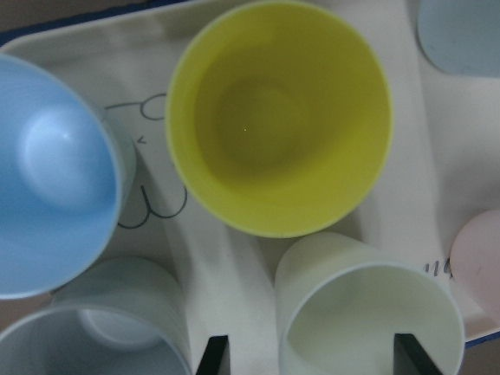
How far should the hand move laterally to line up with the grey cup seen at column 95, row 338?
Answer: 11 cm to the left
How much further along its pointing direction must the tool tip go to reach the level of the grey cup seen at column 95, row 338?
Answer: 6 cm
